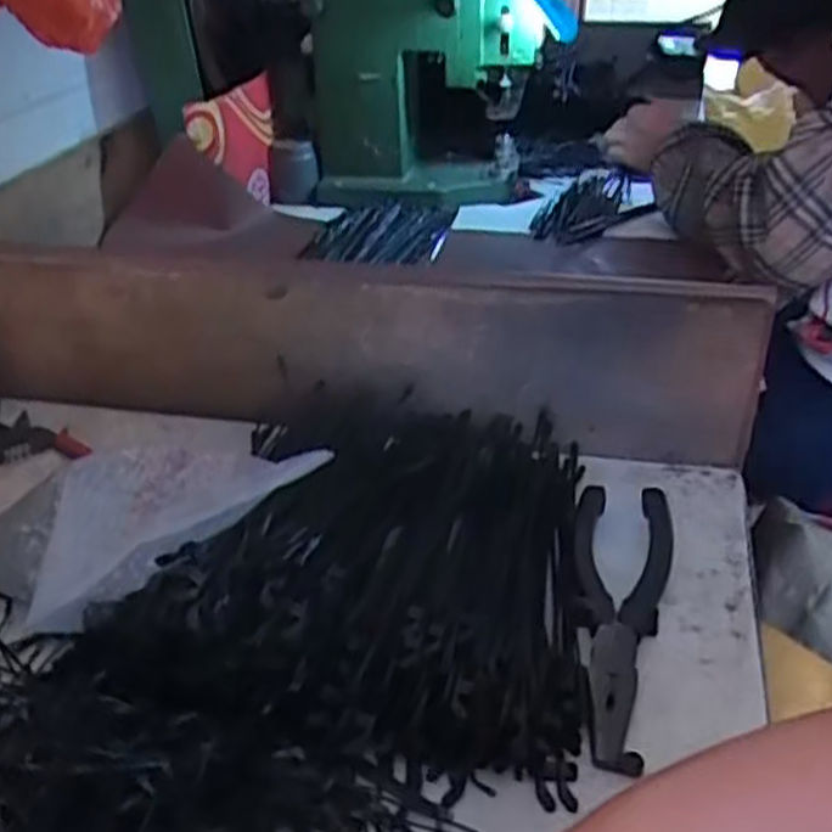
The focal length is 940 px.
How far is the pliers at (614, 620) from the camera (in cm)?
47.3
